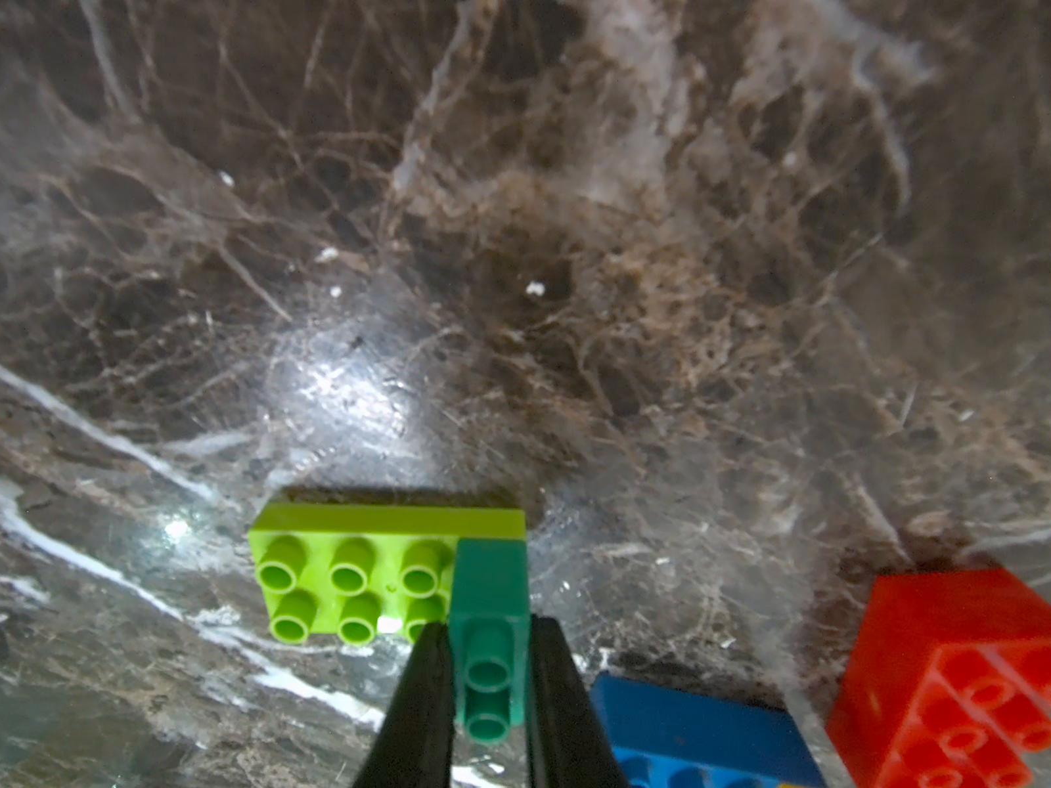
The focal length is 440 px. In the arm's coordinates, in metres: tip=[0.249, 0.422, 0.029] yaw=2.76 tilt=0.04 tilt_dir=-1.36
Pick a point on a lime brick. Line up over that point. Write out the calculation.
Lime brick: at (353, 581)
Spot straight below the gripper: (492, 645)
Error right in the picture ≈ -0.032 m
Error up in the picture ≈ 0.005 m
Picture right, in the arm's axes = (cos(yaw), sin(yaw)) = (cos(2.76), sin(2.76)) = (-0.928, 0.372)
Picture up, in the arm's axes = (-sin(yaw), cos(yaw)) = (-0.372, -0.928)
Move = error right × picture right + error up × picture up = -0.032 × (-0.928, 0.372) + 0.005 × (-0.372, -0.928) = (0.028, -0.017) m
Target = tip + move = (0.249, 0.422) + (0.028, -0.017) = (0.277, 0.405) m
Length of the move = √(0.028² + (-0.017)²) = 0.033 m
Lined up before moving (within 0.02 m)? 0.033 ≥ 0.02, so no
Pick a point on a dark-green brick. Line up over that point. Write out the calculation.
Dark-green brick: at (489, 586)
Spot straight below the gripper: (492, 645)
Error right in the picture ≈ -0.001 m
Error up in the picture ≈ 0.015 m
Picture right, in the arm's axes = (cos(yaw), sin(yaw)) = (cos(2.76), sin(2.76)) = (-0.928, 0.372)
Picture up, in the arm's axes = (-sin(yaw), cos(yaw)) = (-0.372, -0.928)
Move = error right × picture right + error up × picture up = -0.001 × (-0.928, 0.372) + 0.015 × (-0.372, -0.928) = (-0.005, -0.014) m
Target = tip + move = (0.249, 0.422) + (-0.005, -0.014) = (0.244, 0.408) m
Length of the move = √((-0.005)² + (-0.014)²) = 0.015 m
Lined up before moving (within 0.02 m)? 0.015 < 0.02, so yes
